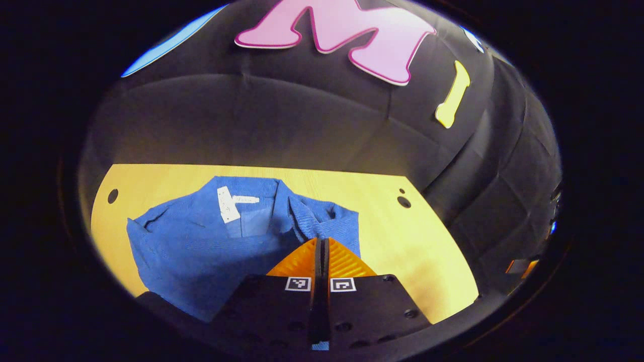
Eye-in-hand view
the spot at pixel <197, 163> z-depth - 298 mm.
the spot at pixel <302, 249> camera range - 119 mm.
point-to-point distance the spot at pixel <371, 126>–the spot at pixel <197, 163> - 422 mm.
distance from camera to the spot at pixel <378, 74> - 224 mm.
